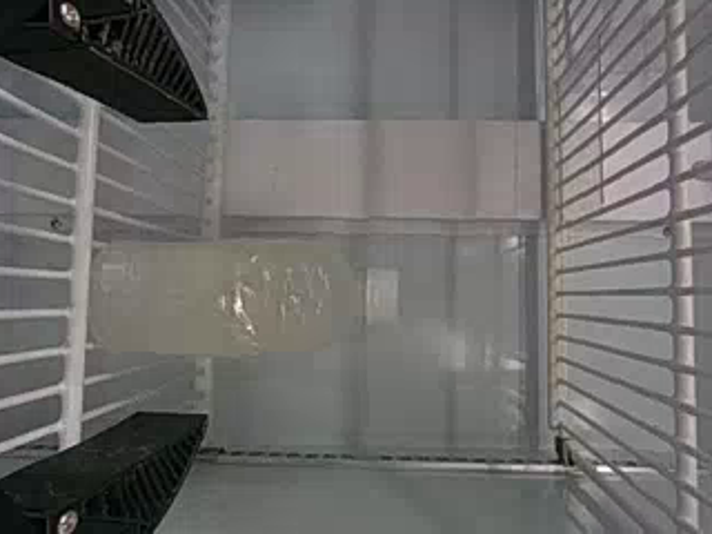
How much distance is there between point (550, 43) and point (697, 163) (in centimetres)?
15.4

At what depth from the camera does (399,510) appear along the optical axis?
0.943ft

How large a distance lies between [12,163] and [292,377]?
29.2 centimetres

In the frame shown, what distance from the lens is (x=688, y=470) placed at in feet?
0.672

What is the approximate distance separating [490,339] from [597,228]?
4.96 inches

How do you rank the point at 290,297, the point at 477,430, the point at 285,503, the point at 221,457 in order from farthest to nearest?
the point at 477,430, the point at 221,457, the point at 285,503, the point at 290,297

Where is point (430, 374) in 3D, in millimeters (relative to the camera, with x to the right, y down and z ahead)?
(63, 92, 407)

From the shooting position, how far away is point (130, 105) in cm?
15.8

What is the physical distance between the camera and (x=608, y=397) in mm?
380

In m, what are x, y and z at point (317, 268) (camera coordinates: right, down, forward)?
(-0.020, 0.001, 0.251)

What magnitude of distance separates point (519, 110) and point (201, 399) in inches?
14.19

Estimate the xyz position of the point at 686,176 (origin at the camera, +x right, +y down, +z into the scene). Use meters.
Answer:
(0.147, -0.040, 0.205)

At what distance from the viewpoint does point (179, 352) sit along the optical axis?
9.94 inches

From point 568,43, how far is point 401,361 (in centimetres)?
28.8

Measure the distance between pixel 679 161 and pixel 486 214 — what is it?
18.1cm

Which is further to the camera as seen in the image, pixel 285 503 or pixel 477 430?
pixel 477 430

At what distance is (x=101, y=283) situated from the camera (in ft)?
0.807

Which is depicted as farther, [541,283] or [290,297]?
[541,283]

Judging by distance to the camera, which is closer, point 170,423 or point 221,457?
point 170,423

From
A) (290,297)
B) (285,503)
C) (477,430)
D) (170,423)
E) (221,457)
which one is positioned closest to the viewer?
(170,423)

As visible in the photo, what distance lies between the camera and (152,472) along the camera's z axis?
135mm

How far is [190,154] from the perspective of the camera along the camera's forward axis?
1.326ft

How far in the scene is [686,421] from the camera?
0.672 ft
